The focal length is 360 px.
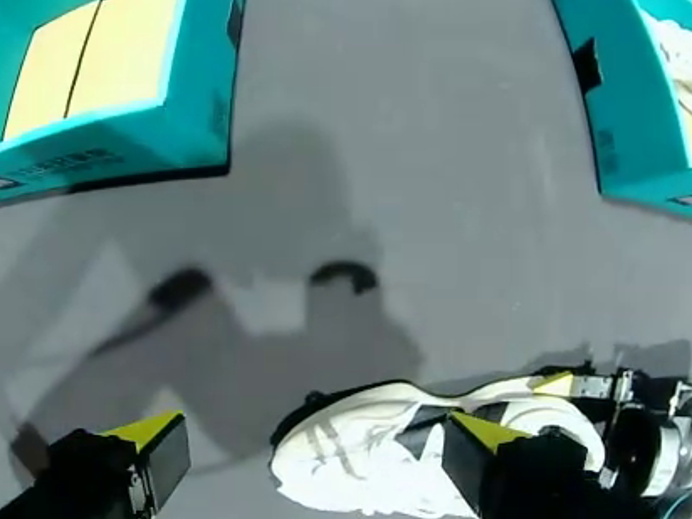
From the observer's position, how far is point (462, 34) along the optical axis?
32.4cm

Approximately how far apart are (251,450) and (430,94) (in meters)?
0.399

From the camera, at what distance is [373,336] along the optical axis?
0.316m

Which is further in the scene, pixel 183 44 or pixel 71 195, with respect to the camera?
pixel 71 195

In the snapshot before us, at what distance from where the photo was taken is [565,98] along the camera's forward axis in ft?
1.067

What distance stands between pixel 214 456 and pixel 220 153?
11.82 inches

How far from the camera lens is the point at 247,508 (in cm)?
31.0

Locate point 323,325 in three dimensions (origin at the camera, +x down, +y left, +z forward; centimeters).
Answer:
(5.9, 2.0, 31.5)

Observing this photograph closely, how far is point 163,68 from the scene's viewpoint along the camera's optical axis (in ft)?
0.576

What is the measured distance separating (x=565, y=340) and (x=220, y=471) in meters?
0.393

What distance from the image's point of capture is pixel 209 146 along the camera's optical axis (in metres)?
0.275

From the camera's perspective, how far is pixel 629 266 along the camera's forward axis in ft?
1.065

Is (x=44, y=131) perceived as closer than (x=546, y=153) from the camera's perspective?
Yes

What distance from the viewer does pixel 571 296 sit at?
1.057 ft

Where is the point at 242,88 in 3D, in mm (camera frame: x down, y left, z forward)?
(-173, 100, 316)

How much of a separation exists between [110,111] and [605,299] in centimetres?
48.4

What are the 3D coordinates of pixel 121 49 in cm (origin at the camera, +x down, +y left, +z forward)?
(-25.9, 25.9, 30.6)

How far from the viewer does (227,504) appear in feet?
1.013

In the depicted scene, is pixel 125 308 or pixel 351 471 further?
pixel 125 308

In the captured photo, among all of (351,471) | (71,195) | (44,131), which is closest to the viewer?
(44,131)

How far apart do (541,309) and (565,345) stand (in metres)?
0.053

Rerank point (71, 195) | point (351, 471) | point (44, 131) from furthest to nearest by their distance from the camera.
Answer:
point (71, 195)
point (351, 471)
point (44, 131)

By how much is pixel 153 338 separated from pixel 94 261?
0.108 meters
